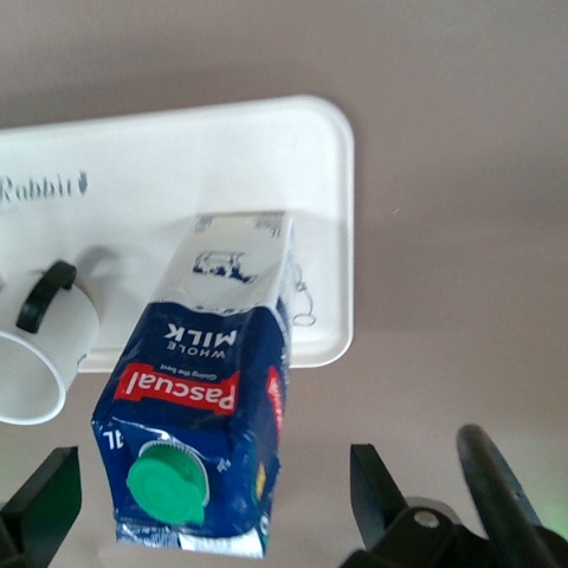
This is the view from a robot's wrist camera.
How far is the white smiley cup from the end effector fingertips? 0.280 metres
